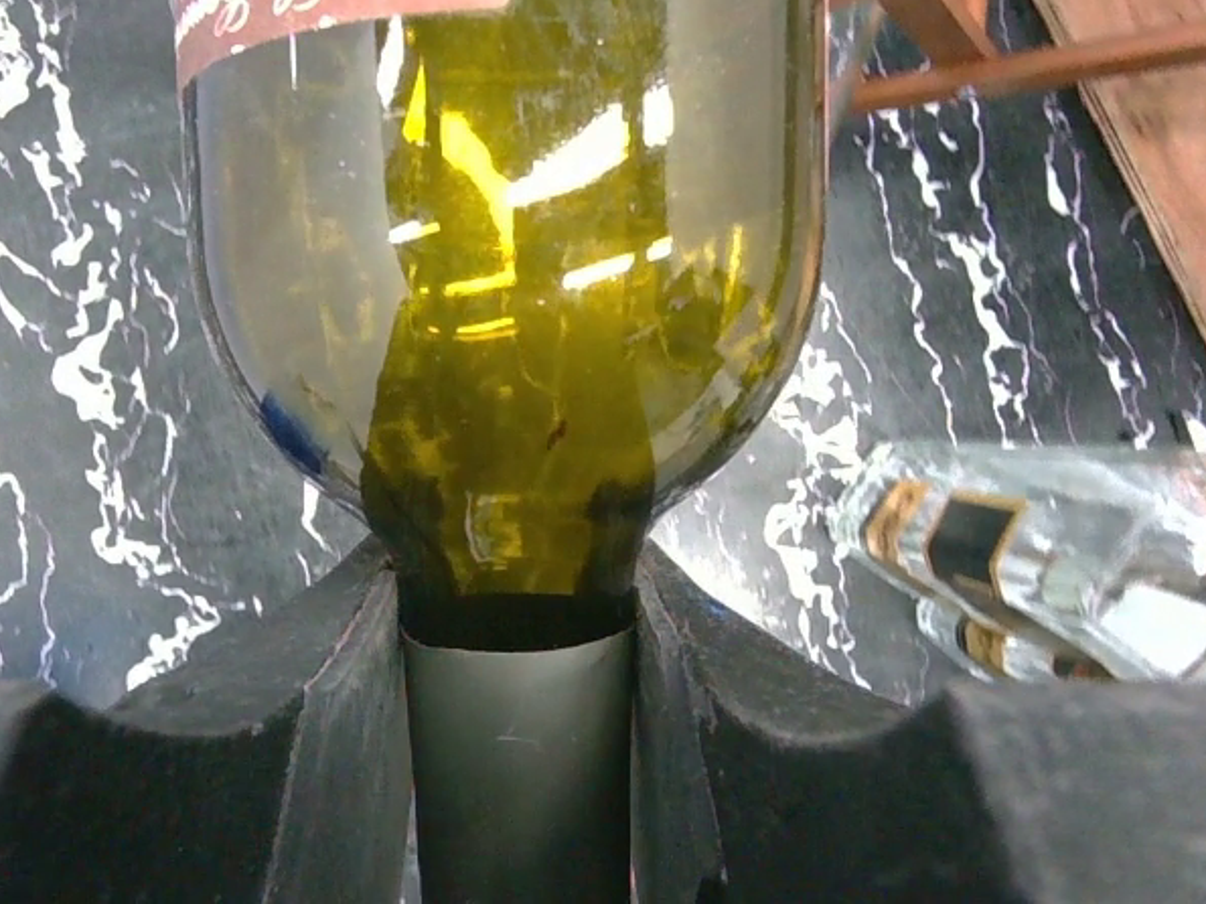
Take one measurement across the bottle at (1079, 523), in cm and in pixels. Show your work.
Real size ≈ 6.9 cm
Opposite edges: (1075, 651), (1082, 447)
Apparent size = √((1082 − 1075)² + (651 − 447)²) = 204 px
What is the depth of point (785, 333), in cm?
9.8
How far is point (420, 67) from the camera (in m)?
0.07
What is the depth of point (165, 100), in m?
0.41
